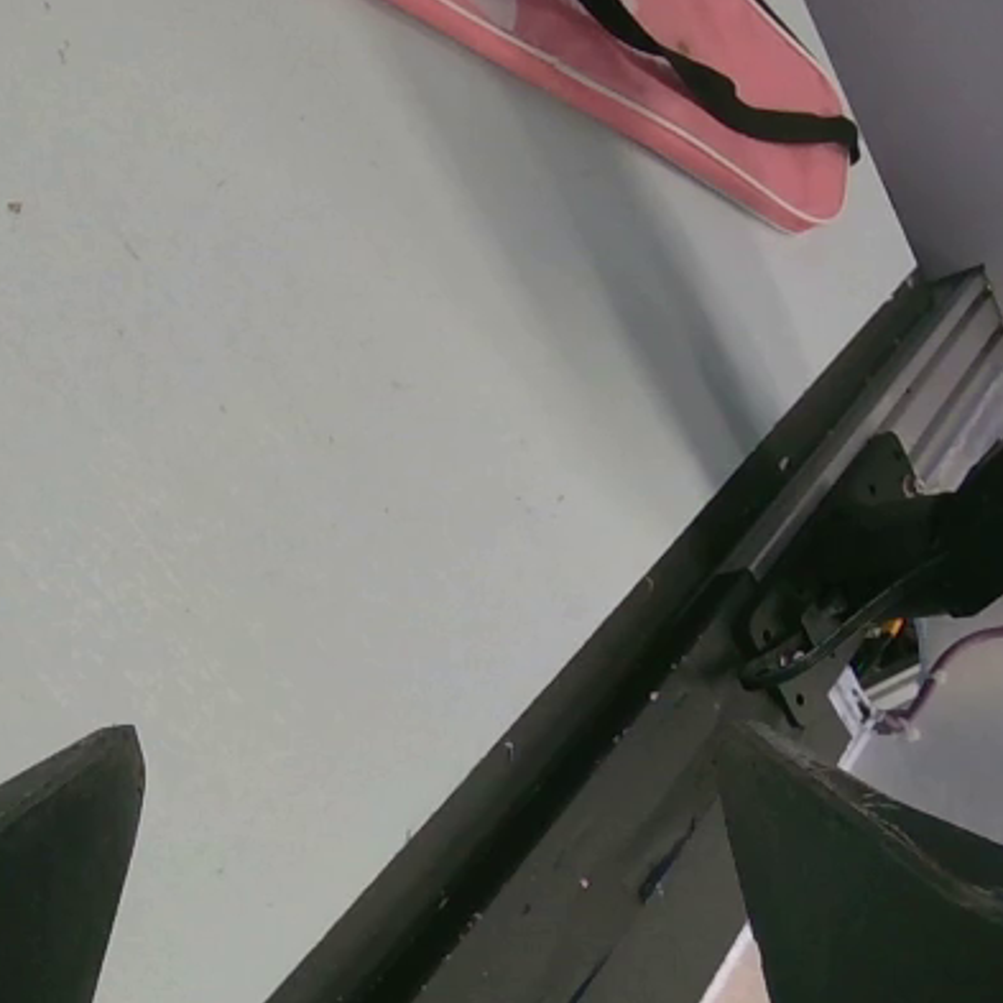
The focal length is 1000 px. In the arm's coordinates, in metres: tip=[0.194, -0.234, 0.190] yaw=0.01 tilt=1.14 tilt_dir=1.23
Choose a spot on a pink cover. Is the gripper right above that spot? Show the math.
Pink cover: at (534, 29)
Where the gripper would land: (66, 740)
Error right in the picture ≈ 0.183 m
Error up in the picture ≈ 0.310 m
Picture right, in the arm's axes = (cos(yaw), sin(yaw)) = (cos(0.01), sin(0.01)) = (1.000, 0.010)
Picture up, in the arm's axes = (-sin(yaw), cos(yaw)) = (-0.010, 1.000)
Move = error right * picture right + error up * picture up = 0.183 * (1.000, 0.010) + 0.310 * (-0.010, 1.000) = (0.180, 0.312) m
Target = tip + move = (0.194, -0.234) + (0.180, 0.312) = (0.374, 0.078) m
Distance to move = sqrt(0.180^2 + 0.312^2) = 0.360 m
Lined up (within 0.02 m)? 0.360 >= 0.02, so no
